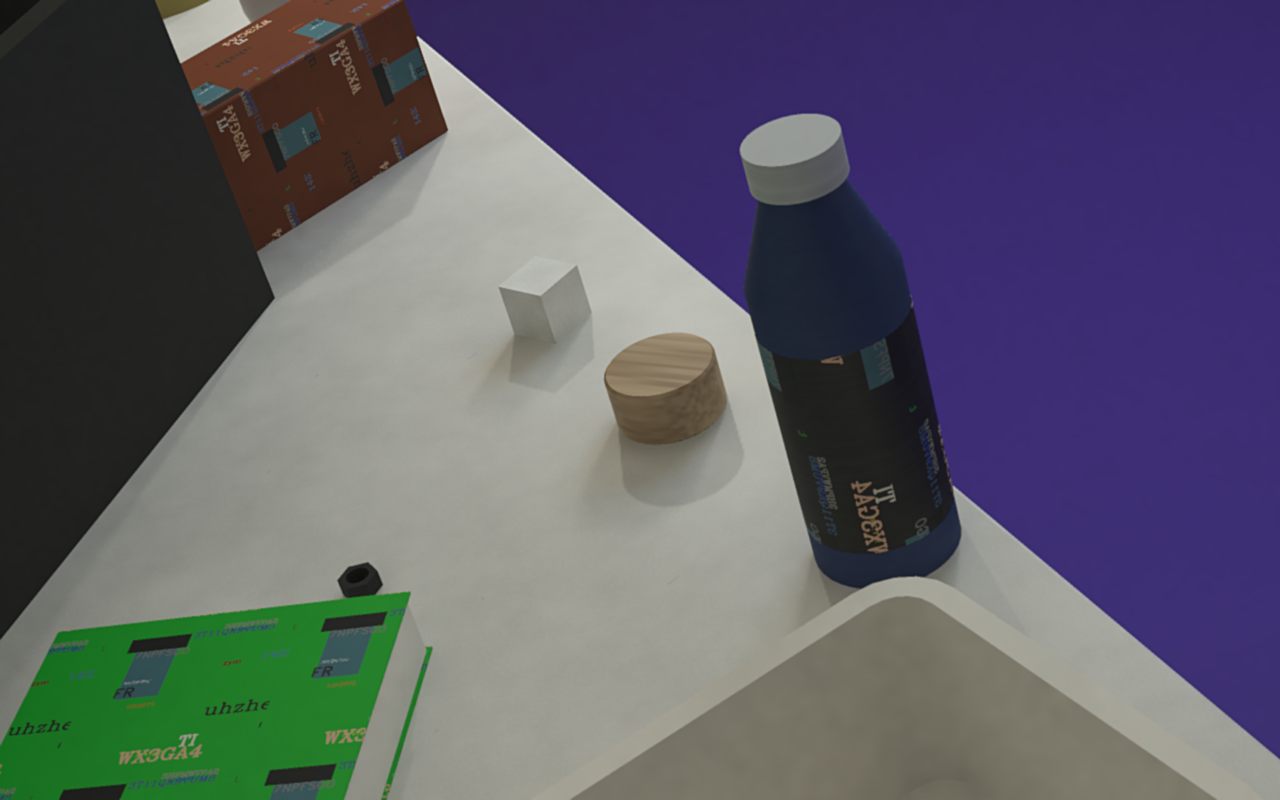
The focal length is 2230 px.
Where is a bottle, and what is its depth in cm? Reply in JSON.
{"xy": [844, 362], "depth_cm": 66.4}
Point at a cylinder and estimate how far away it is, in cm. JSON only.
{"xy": [666, 388], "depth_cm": 79.9}
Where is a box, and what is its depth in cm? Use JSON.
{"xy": [313, 106], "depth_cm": 101.6}
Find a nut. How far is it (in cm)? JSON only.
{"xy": [360, 581], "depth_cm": 78.6}
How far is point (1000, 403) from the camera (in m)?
1.856
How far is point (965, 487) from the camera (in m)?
1.775
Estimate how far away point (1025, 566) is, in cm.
70.4
